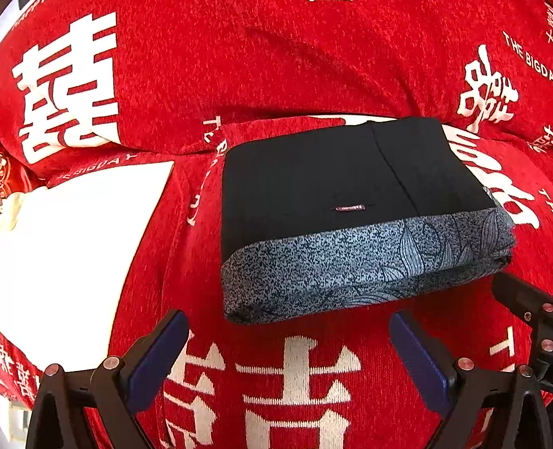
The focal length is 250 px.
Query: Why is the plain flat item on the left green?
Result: It's white, not green.
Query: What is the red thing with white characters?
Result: It is a red fabric covering, like a blanket, with white Chinese characters on it.
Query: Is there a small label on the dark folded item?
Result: Yes, there is a small label on its dark fabric.
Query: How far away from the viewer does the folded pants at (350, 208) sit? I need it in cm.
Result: 17.8
